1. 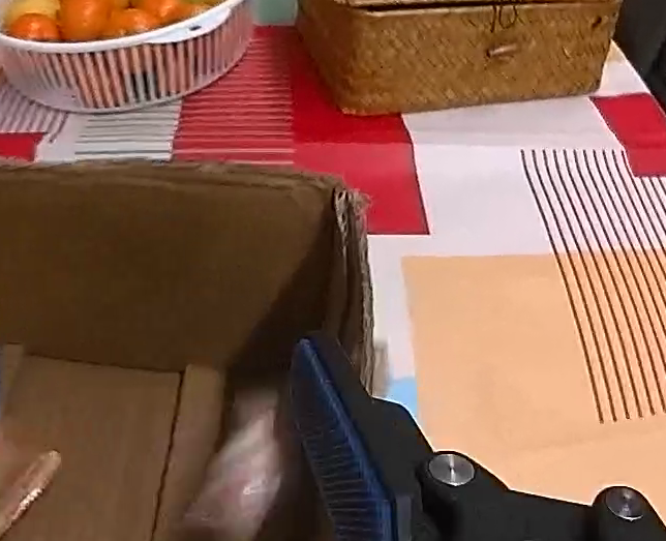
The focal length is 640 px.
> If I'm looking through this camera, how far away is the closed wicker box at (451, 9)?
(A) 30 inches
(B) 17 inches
B
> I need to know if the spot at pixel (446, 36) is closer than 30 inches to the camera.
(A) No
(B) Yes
B
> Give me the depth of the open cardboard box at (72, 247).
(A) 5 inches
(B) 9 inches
B
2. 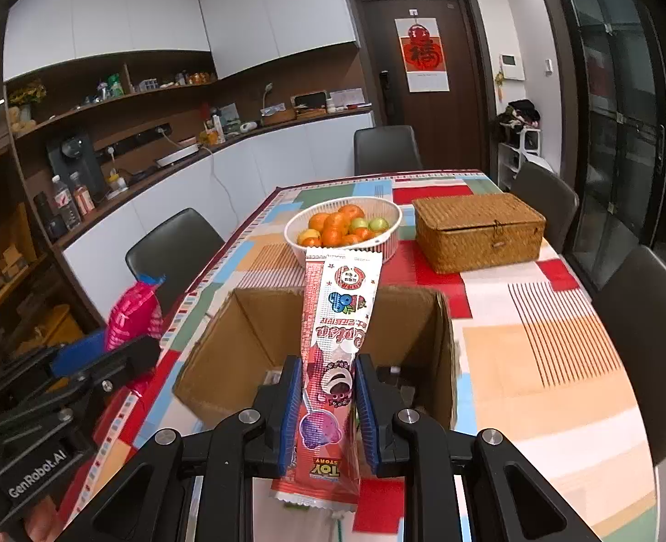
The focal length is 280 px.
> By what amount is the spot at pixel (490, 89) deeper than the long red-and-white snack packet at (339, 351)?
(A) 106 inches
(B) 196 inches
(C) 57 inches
C
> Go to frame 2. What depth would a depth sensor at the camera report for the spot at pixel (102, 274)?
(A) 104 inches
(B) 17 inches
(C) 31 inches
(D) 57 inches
C
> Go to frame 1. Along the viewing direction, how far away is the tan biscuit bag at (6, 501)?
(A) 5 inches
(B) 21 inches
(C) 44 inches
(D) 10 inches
D
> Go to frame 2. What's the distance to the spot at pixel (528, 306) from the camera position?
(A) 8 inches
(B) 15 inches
B
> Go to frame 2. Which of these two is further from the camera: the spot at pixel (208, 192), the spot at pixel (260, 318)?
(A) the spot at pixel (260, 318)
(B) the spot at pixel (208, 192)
B
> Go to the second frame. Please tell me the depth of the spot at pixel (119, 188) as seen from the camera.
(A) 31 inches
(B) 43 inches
B
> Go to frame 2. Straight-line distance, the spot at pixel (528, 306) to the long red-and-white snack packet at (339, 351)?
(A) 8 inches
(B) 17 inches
B
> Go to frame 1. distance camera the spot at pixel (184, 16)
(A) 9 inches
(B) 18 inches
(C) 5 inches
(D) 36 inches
B
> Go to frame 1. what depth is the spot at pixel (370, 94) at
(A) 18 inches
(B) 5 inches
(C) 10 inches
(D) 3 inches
A
